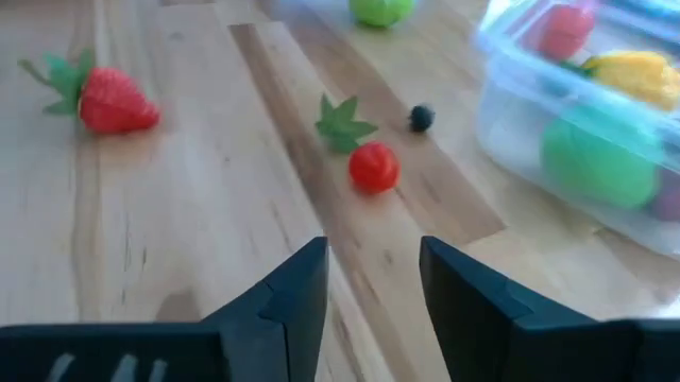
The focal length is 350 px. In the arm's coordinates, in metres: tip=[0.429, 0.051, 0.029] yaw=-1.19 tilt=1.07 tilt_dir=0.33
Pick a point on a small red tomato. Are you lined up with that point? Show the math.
Small red tomato: at (374, 163)
Spot straight below the gripper: (360, 304)
Gap right in the image ≈ 0.007 m
Gap up in the image ≈ 0.062 m
Image right, in the arm's axes = (cos(yaw), sin(yaw)) = (cos(-1.19), sin(-1.19)) = (0.372, -0.928)
Image up, in the arm's axes = (-sin(yaw), cos(yaw)) = (0.928, 0.372)
Move = gap right * image right + gap up * image up = 0.007 * (0.372, -0.928) + 0.062 * (0.928, 0.372) = (0.060, 0.017) m
New position = tip + move = (0.429, 0.051) + (0.060, 0.017) = (0.489, 0.068) m
Length of the move = sqrt(0.060^2 + 0.017^2) = 0.062 m
Lined up (within 0.02 m)? 0.062 >= 0.02, so no
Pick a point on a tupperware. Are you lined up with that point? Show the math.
Tupperware: at (584, 137)
Spot straight below the gripper: (360, 304)
Gap right in the image ≈ 0.100 m
Gap up in the image ≈ 0.064 m
Image right, in the arm's axes = (cos(yaw), sin(yaw)) = (cos(-1.19), sin(-1.19)) = (0.372, -0.928)
Image up, in the arm's axes = (-sin(yaw), cos(yaw)) = (0.928, 0.372)
Move = gap right * image right + gap up * image up = 0.100 * (0.372, -0.928) + 0.064 * (0.928, 0.372) = (0.097, -0.069) m
New position = tip + move = (0.429, 0.051) + (0.097, -0.069) = (0.526, -0.018) m
Length of the move = sqrt(0.097^2 + (-0.069)^2) = 0.119 m
Lined up (within 0.02 m)? 0.119 >= 0.02, so no
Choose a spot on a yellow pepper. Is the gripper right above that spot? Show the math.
Yellow pepper: at (639, 72)
Spot straight below the gripper: (360, 304)
Gap right in the image ≈ 0.173 m
Gap up in the image ≈ 0.137 m
Image right, in the arm's axes = (cos(yaw), sin(yaw)) = (cos(-1.19), sin(-1.19)) = (0.372, -0.928)
Image up, in the arm's axes = (-sin(yaw), cos(yaw)) = (0.928, 0.372)
Move = gap right * image right + gap up * image up = 0.173 * (0.372, -0.928) + 0.137 * (0.928, 0.372) = (0.191, -0.110) m
New position = tip + move = (0.429, 0.051) + (0.191, -0.110) = (0.620, -0.059) m
Length of the move = sqrt(0.191^2 + (-0.110)^2) = 0.220 m
Lined up (within 0.02 m)? 0.220 >= 0.02, so no
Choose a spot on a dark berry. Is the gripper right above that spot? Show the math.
Dark berry: at (421, 113)
Spot straight below the gripper: (360, 304)
Gap right in the image ≈ 0.039 m
Gap up in the image ≈ 0.113 m
Image right, in the arm's axes = (cos(yaw), sin(yaw)) = (cos(-1.19), sin(-1.19)) = (0.372, -0.928)
Image up, in the arm's axes = (-sin(yaw), cos(yaw)) = (0.928, 0.372)
Move = gap right * image right + gap up * image up = 0.039 * (0.372, -0.928) + 0.113 * (0.928, 0.372) = (0.119, 0.006) m
New position = tip + move = (0.429, 0.051) + (0.119, 0.006) = (0.548, 0.057) m
Length of the move = sqrt(0.119^2 + 0.006^2) = 0.119 m
Lined up (within 0.02 m)? 0.119 >= 0.02, so no
